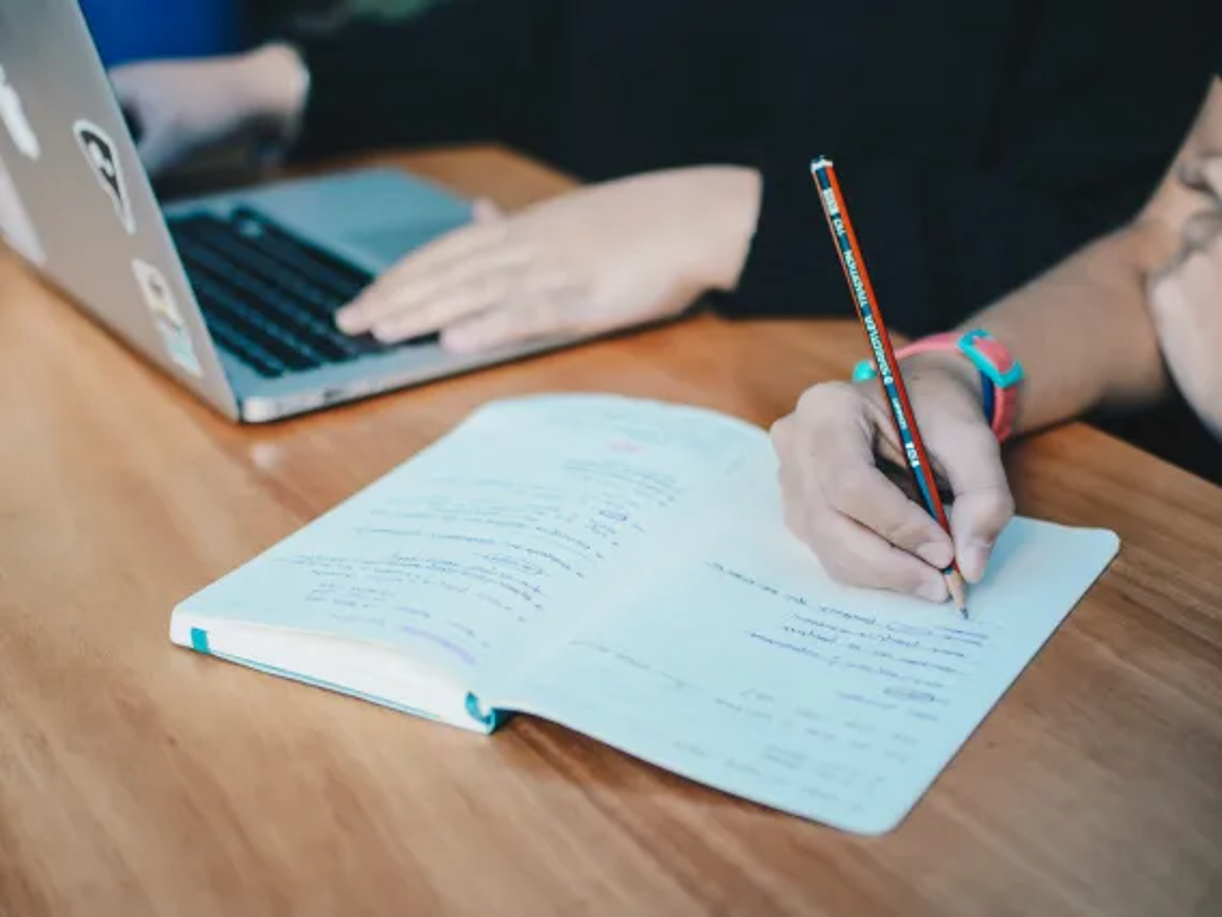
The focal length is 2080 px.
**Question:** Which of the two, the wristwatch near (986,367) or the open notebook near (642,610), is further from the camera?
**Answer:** wristwatch

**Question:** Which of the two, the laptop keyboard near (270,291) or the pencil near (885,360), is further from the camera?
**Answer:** laptop keyboard

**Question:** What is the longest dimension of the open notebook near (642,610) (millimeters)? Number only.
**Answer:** 282

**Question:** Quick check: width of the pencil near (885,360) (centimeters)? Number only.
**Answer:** 0.7

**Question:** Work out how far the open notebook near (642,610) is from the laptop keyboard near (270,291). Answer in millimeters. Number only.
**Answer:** 303

